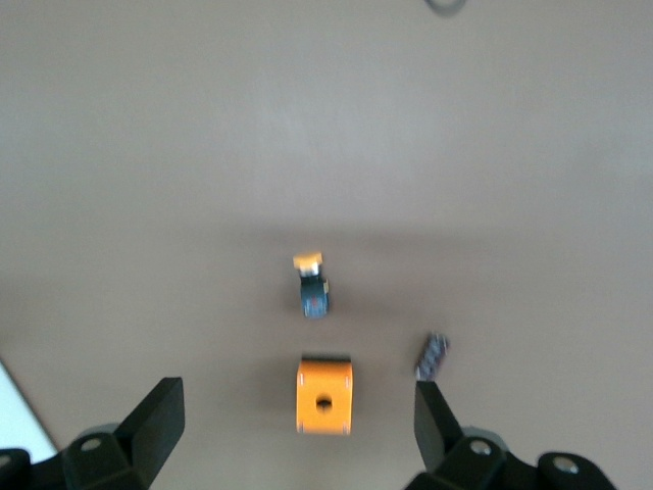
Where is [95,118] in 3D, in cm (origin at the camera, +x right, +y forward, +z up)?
(-30.7, 51.5, 16.8)

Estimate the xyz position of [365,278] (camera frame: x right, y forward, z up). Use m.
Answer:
(0.050, 0.543, -0.043)

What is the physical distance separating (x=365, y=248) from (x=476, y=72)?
263mm

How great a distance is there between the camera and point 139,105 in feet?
1.674

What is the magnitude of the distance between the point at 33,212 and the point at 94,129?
5.84 inches

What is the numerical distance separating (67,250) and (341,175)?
1.297ft

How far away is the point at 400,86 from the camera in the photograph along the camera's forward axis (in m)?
0.497

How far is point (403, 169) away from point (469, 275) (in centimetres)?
17.0

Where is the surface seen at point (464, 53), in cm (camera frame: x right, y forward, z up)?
(16.9, 48.8, 24.0)

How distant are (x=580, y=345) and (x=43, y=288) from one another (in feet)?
2.514

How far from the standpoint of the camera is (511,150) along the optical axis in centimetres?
50.7

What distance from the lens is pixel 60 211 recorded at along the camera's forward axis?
538 mm

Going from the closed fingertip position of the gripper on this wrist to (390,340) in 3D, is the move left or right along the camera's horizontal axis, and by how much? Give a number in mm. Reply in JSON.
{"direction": "right", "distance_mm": 97}

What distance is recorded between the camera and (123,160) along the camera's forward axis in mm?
523

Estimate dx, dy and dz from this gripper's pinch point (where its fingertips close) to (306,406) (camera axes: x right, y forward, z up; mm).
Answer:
(-19, 352, -150)

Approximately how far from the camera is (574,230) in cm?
52.3

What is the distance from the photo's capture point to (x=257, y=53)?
0.495 metres

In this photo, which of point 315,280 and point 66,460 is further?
point 315,280

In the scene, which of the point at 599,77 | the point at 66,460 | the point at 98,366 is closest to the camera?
the point at 66,460

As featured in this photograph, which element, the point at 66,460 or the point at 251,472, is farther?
the point at 251,472

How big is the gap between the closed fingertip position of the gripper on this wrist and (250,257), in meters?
0.394

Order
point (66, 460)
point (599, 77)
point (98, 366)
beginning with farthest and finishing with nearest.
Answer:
point (98, 366), point (599, 77), point (66, 460)

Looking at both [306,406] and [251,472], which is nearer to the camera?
[306,406]

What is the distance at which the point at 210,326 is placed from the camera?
22.13 inches

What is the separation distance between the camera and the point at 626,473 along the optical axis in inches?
23.01

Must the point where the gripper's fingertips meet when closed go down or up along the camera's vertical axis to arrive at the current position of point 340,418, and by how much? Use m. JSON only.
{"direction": "down", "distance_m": 0.165}

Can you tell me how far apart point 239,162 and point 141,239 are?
6.85 inches
